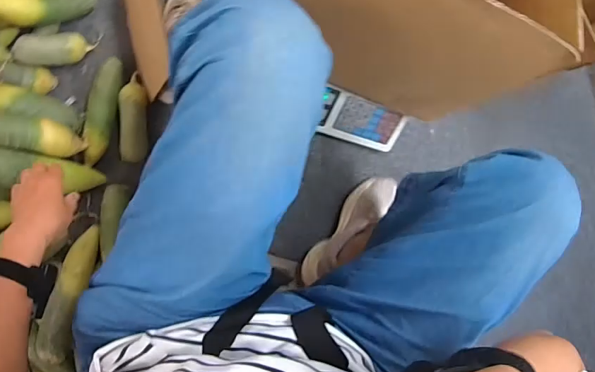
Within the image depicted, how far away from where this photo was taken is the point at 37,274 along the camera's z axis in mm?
409

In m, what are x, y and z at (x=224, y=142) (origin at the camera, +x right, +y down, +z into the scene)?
(-0.054, -0.031, 0.314)

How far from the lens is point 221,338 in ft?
1.17

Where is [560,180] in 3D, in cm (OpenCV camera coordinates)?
(24.7, 0.4, 35.8)

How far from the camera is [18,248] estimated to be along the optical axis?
386 millimetres

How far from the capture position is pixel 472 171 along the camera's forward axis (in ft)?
1.36

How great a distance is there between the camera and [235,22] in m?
0.31

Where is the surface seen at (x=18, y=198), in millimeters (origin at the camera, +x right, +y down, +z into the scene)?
(-324, 28, 434)

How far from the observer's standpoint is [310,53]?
31.4cm

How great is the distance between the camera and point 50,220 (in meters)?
0.43

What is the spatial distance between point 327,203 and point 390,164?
0.473 ft

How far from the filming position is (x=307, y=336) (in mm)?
373

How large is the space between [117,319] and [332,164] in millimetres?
503

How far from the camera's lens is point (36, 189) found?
0.45 metres
